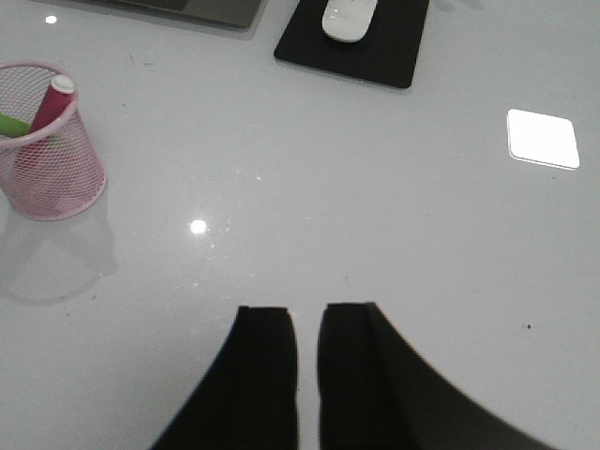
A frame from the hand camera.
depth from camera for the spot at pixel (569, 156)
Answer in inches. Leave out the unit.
19.1
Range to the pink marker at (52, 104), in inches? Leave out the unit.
13.0
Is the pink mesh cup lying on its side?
No, the pink mesh cup is standing upright.
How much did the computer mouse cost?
I can't tell the price of the mouse from the photo.
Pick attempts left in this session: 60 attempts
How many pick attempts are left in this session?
60 attempts.
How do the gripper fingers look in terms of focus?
Dark and blurry.
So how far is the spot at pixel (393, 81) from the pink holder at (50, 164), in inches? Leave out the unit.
14.4
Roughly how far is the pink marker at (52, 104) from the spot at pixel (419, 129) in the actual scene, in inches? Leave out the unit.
13.5
